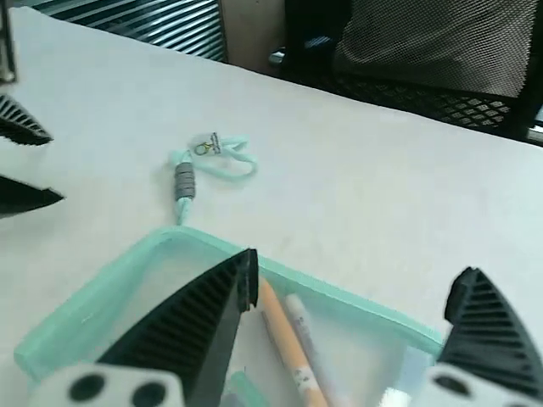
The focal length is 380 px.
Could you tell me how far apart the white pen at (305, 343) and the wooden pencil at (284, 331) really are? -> approximately 1.5 centimetres
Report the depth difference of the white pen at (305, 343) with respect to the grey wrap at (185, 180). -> approximately -10.8 centimetres
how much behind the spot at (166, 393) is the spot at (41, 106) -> approximately 37.5 centimetres
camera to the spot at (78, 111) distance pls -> approximately 44.2 centimetres
